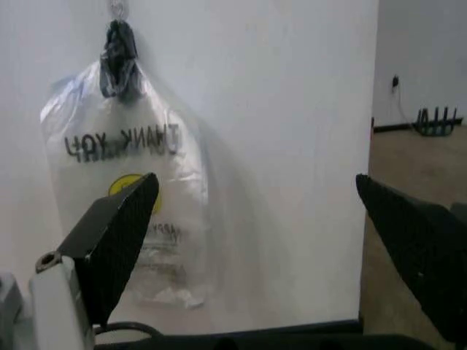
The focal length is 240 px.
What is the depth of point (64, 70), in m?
0.473
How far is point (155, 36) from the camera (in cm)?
46.3
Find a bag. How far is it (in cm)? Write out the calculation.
Position in the image: (111, 130)
Edges: (53, 183), (202, 154)
Size in pixels = sqrt((202 - 53)**2 + (183 - 154)**2) = 152 px
Real size ~ 30.7 cm
Depth = focal length * real size / size in pixels = 240 * 30.7 / 152 = 48.5 cm
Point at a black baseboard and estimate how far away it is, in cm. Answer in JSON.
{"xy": [398, 127], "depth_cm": 244.1}
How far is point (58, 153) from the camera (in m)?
0.462
